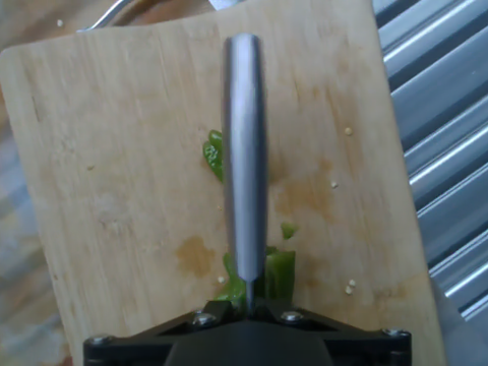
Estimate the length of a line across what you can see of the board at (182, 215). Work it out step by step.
Physical size: about 23.3 cm
Edge pixels: (43, 245), (404, 168)
Size in the image = sqrt((404 - 43)^2 + (245 - 168)^2) = 369 px
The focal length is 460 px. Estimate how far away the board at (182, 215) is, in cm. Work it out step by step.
Depth = focal length * physical size / size in the image = 460 * 23.3 / 369 = 29.0 cm
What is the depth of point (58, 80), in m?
0.28
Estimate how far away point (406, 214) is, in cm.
29.6
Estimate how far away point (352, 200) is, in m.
0.29
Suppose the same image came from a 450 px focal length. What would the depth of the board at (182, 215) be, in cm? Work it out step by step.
Depth = focal length * physical size / size in the image = 450 * 23.3 / 369 = 28.4 cm
